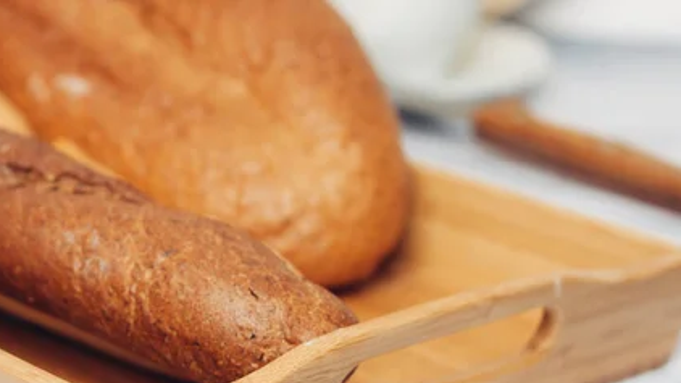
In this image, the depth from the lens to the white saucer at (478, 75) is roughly 1.58 metres.
